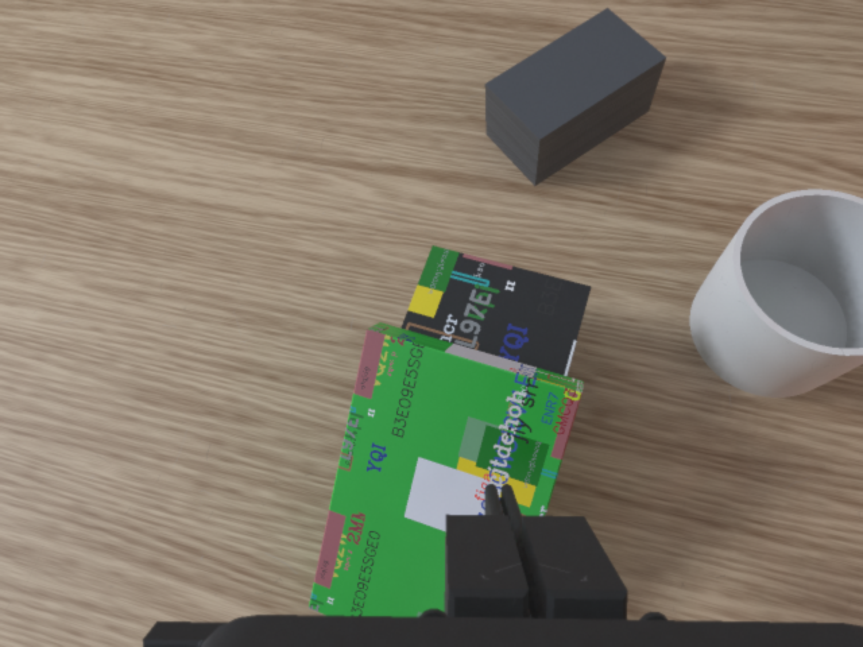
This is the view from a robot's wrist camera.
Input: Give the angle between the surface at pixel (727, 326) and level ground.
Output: 89°.
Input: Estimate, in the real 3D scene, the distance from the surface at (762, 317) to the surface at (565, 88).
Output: 5.0 inches.
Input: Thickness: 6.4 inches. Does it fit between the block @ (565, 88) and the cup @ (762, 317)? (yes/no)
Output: No.
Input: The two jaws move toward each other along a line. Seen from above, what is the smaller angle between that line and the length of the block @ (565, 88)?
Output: 35°.
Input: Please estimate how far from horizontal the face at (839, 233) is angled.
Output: 89°.
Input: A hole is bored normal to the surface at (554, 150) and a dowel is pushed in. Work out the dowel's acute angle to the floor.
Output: 0°.
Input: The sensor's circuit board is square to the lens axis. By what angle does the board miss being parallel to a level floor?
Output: 23°.
